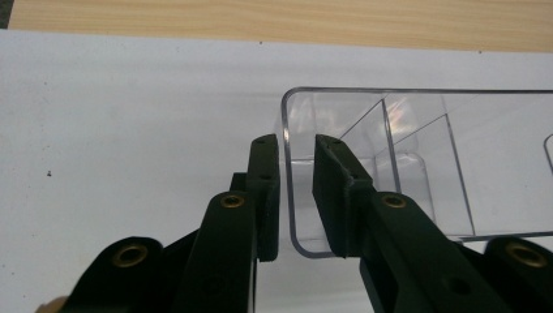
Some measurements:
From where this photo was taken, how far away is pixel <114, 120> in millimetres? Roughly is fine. 199 mm.
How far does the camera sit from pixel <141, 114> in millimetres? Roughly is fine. I'd estimate 203 mm.
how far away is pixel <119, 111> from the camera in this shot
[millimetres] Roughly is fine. Its depth is about 201 mm.
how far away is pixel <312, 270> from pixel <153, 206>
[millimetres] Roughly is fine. I'd say 114 mm.
